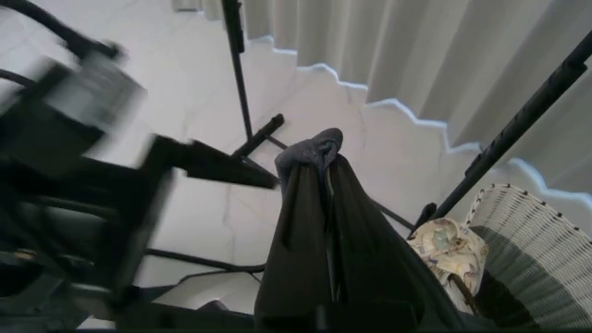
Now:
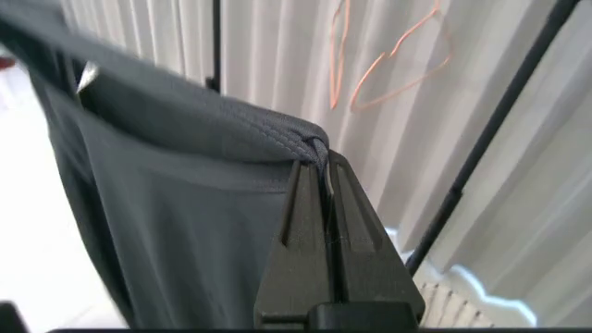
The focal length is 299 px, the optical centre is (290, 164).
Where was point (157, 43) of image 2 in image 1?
out of view
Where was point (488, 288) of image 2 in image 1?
[549, 182]
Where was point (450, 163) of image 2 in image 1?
[533, 33]
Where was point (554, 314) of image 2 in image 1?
out of view
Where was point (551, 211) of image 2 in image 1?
out of view
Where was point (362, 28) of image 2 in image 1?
out of view
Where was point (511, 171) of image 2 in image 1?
out of view
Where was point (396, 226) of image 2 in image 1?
[448, 117]
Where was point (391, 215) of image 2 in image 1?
[443, 105]
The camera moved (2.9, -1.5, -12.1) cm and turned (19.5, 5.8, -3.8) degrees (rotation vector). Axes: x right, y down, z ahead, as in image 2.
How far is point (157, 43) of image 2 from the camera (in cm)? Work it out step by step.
Match in image 1: out of view, so can't triangulate
Depth ≈ 183.9 cm
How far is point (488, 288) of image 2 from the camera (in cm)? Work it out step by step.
Match in image 1: (549, 182)
Lens distortion: too large to triangulate
Depth ≈ 122.0 cm
